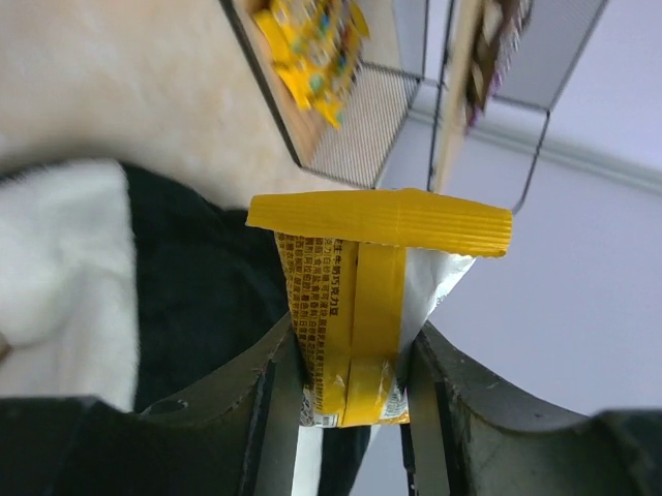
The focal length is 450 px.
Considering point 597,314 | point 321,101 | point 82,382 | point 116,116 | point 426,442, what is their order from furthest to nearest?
1. point 597,314
2. point 321,101
3. point 116,116
4. point 82,382
5. point 426,442

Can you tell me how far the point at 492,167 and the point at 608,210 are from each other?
0.855 ft

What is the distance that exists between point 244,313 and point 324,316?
0.169 meters

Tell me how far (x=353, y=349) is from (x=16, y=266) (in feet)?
0.609

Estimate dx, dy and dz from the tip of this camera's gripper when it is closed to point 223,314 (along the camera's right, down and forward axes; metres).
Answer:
(-0.071, 0.020, 0.119)

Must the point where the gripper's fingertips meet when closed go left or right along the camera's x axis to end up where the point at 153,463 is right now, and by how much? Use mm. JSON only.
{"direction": "left", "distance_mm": 25}

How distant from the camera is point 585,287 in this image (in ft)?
3.009

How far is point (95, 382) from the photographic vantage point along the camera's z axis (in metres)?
0.234

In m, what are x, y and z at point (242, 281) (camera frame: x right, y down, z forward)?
(-0.056, 0.021, 0.286)

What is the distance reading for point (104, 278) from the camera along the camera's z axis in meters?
0.241

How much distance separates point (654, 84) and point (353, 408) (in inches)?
31.42

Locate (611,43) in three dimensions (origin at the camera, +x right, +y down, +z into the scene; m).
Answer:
(0.405, -0.295, 0.617)

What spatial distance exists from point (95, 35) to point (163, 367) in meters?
0.176

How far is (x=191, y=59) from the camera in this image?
30.2cm

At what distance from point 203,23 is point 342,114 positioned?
0.817 feet

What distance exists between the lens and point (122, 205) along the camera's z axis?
9.55 inches

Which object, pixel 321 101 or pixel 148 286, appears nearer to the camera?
pixel 148 286

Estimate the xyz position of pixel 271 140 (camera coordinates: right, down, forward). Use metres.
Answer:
(-0.059, -0.108, 0.448)

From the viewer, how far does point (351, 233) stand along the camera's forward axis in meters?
0.110

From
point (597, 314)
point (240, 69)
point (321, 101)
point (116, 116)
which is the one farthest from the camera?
point (597, 314)

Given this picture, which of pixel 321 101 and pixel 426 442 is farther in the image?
pixel 321 101

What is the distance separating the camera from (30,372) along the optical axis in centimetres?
23.4

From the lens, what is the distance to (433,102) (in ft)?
3.199

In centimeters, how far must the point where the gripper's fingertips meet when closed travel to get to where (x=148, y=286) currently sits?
14.3

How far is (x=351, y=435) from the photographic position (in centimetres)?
39.5

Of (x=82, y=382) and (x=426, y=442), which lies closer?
(x=426, y=442)

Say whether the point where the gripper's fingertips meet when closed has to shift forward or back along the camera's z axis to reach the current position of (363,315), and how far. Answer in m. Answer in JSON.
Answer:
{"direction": "back", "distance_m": 0.031}
